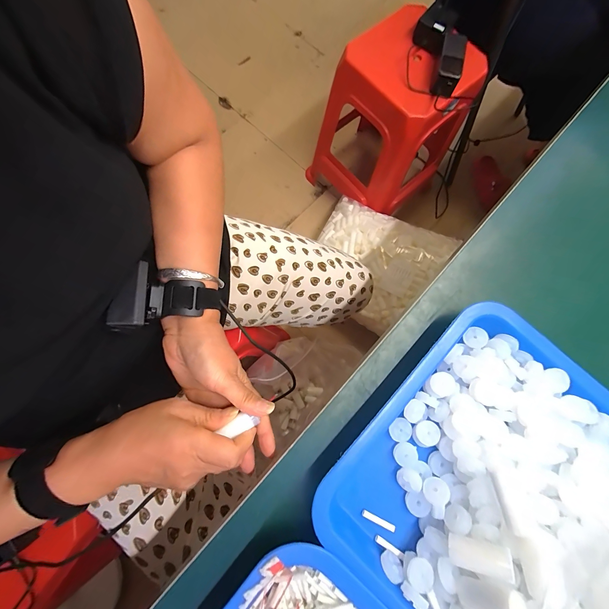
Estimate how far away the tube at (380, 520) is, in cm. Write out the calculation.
Edges: (361, 512), (395, 530)
Actual size ≈ 3.4 cm
Apparent size = √((395 - 361)² + (530 - 512)²) = 38 px
Focal length ≈ 270 px
Distance from the camera = focal length · actual size / apparent size = 270 · 3.4 / 38 = 24.2 cm
